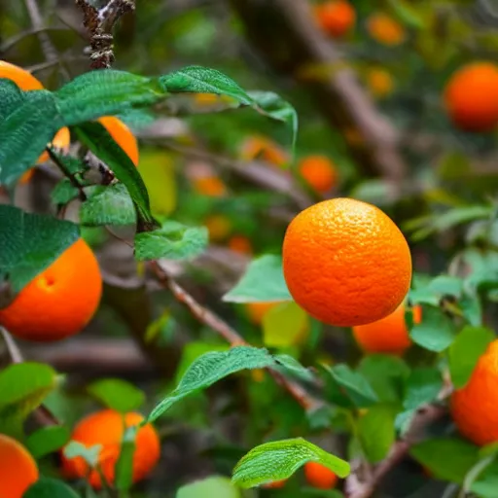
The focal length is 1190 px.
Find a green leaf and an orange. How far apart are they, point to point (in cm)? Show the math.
Green leaf: pixel (213, 373), depth ≈ 56.7 cm
Orange: pixel (346, 263), depth ≈ 60.3 cm
Offset across the image ≈ 8.4 cm
Depth offset = 60.3 − 56.7 = 3.6 cm
Distance = √(offset across the image² + depth offset²) = √(8.4² + 3.6²) = 9.1 cm
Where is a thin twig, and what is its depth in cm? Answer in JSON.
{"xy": [230, 335], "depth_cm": 79.4}
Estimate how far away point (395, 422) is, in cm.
70.4
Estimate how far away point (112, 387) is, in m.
0.78
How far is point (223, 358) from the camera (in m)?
0.58
